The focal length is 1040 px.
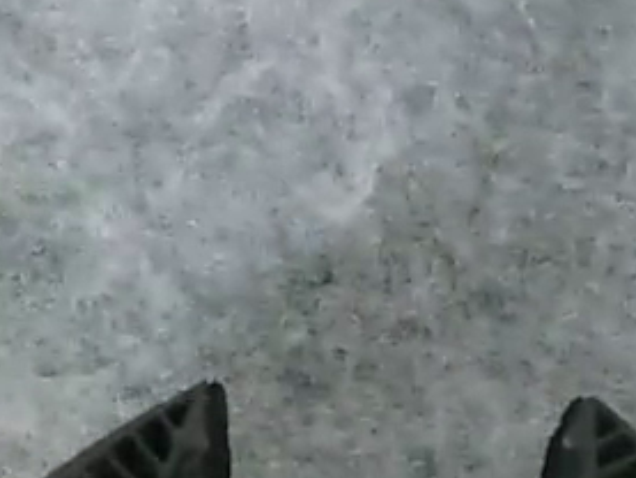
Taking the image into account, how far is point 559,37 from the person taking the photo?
7.21 inches

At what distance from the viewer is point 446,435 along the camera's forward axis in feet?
0.564

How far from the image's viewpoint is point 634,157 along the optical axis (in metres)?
0.183

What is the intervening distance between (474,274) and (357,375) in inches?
1.03

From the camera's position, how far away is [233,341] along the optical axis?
0.168m

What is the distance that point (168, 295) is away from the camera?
16.7 centimetres

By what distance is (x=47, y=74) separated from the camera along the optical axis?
0.555ft

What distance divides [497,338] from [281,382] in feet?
0.122

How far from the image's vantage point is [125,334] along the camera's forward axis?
166 millimetres

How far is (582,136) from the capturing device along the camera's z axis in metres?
0.182

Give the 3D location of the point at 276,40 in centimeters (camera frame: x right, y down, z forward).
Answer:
(-0.7, -3.3, 17.5)

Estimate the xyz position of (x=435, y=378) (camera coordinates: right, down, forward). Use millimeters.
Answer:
(19, 23, 173)

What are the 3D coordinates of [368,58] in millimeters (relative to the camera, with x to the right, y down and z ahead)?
(9, -31, 177)

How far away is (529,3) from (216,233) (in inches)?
2.67

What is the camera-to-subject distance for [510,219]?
0.178 meters

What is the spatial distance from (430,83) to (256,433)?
66 mm

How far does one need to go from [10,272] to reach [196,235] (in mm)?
30

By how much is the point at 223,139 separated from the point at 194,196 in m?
0.011
